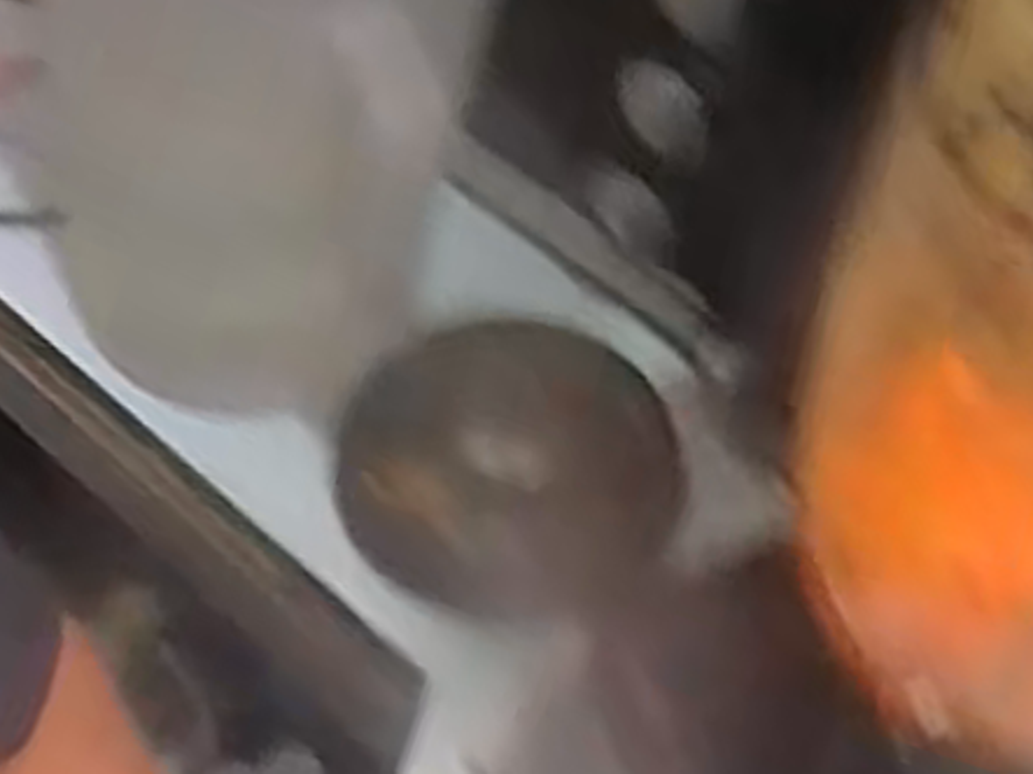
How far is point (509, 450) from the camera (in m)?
0.719
